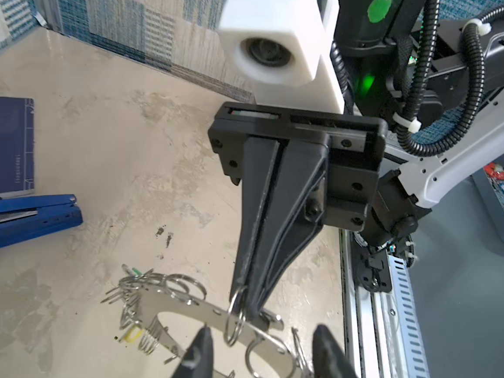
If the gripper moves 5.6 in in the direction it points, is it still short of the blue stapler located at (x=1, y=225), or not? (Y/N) Y
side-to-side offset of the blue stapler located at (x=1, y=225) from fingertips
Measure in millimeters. left by 316 mm
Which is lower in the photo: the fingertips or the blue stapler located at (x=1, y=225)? the fingertips
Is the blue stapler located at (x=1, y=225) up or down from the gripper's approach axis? down
